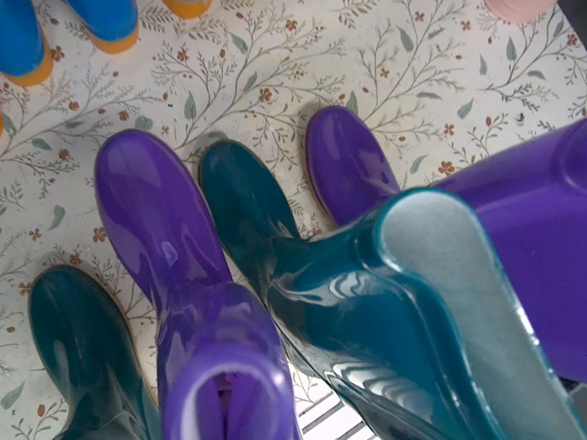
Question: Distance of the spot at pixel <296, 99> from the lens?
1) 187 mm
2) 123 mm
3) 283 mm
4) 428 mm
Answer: 4) 428 mm

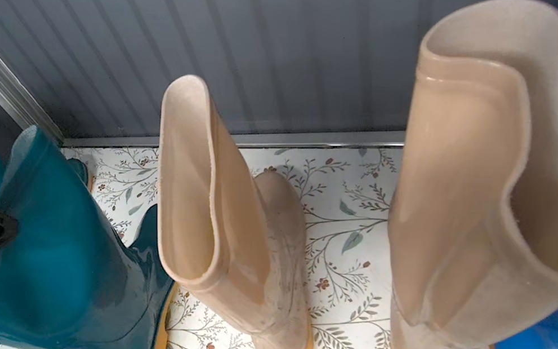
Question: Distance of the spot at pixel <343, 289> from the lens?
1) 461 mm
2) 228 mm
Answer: 1) 461 mm

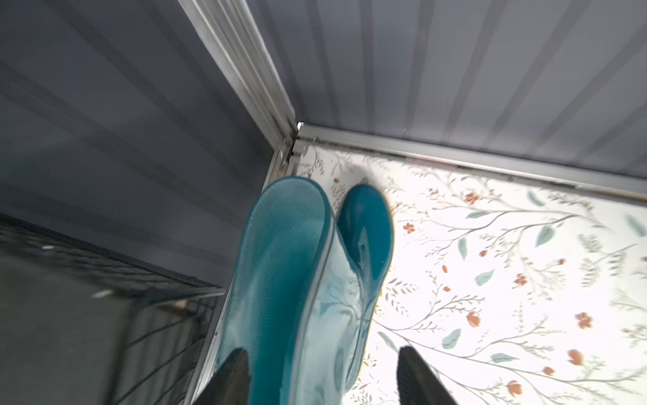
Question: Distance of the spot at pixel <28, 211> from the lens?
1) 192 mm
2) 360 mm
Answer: 1) 192 mm

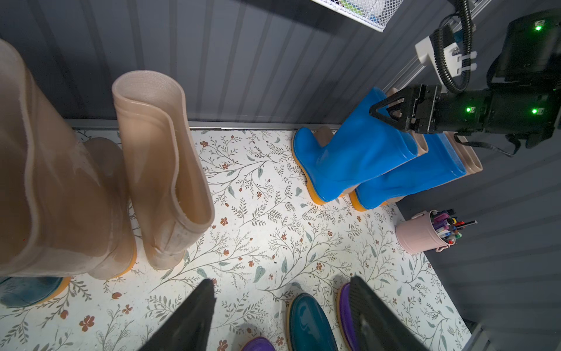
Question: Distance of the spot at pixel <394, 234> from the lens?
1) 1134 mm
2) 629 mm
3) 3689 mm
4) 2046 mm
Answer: 2) 629 mm

